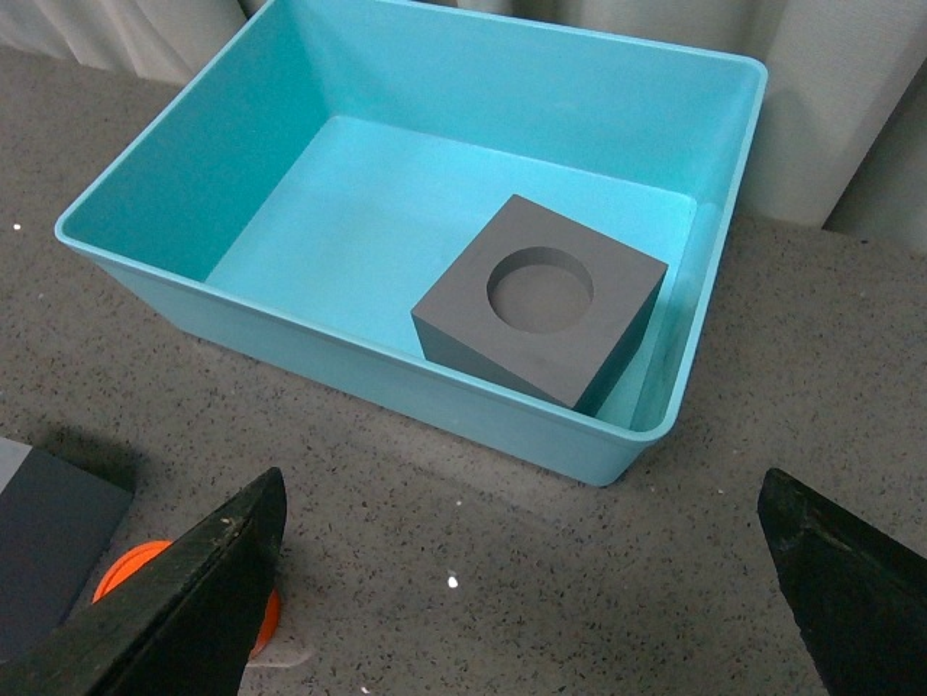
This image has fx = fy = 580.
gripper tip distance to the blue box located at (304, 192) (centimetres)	38.6
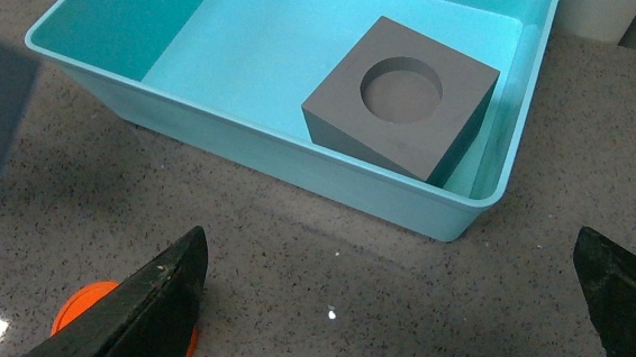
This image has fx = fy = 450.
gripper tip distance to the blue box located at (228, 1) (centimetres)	39.7
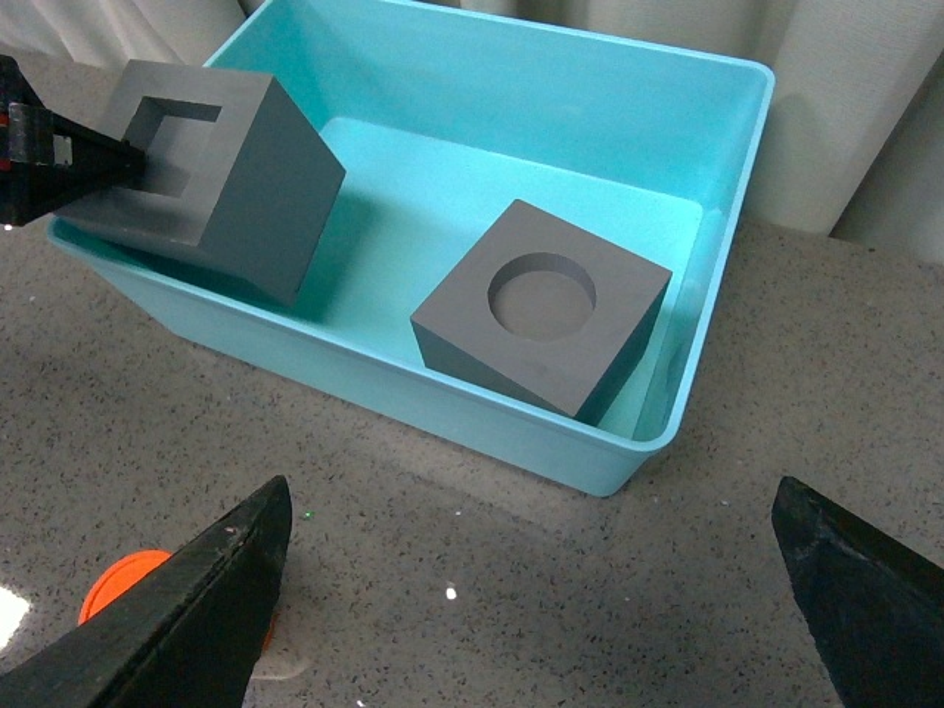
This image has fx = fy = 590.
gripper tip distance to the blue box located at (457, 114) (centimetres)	38.1
